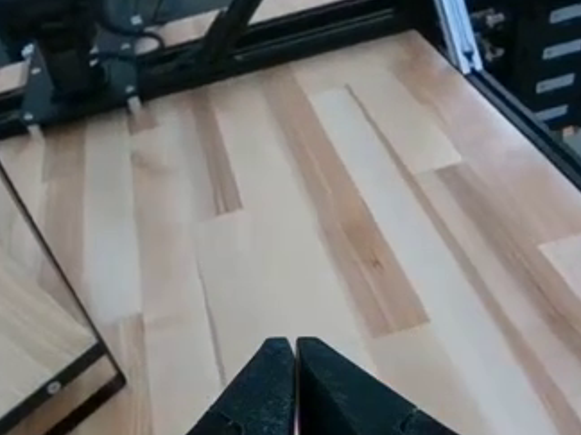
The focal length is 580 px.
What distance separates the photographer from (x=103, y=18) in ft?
1.86

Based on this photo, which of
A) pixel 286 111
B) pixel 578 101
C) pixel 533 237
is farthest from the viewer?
pixel 578 101

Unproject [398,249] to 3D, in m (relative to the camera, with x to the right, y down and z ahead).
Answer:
(0.072, 0.023, 0.403)

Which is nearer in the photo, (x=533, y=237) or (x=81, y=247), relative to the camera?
(x=533, y=237)

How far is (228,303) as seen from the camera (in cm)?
38.5

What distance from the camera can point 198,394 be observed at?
1.092 feet

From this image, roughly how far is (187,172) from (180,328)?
0.17 meters

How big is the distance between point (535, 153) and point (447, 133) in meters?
0.07

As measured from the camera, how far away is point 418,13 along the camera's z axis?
0.62 meters

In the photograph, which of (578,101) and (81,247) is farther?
(578,101)

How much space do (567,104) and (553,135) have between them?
0.977ft

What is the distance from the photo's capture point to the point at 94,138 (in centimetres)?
57.2

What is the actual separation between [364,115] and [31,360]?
350 millimetres

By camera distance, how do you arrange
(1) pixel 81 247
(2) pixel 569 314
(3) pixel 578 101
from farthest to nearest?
1. (3) pixel 578 101
2. (1) pixel 81 247
3. (2) pixel 569 314

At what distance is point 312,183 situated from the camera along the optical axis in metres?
0.47

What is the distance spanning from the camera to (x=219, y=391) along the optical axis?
33.4 centimetres

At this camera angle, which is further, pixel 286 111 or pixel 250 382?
pixel 286 111

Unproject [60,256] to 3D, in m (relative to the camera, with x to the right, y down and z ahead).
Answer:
(-0.183, 0.031, 0.444)

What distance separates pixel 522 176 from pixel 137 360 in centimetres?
30.3

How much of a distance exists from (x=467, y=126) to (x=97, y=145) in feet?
1.11

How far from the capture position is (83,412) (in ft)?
1.07

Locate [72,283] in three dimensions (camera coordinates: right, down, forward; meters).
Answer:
(-0.164, 0.050, 0.420)

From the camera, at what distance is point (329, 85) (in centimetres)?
58.2
